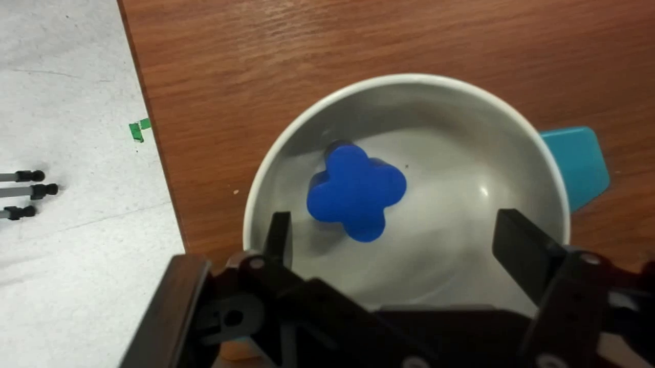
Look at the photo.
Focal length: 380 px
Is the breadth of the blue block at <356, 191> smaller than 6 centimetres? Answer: Yes.
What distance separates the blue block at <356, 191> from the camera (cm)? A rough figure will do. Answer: 17 centimetres.
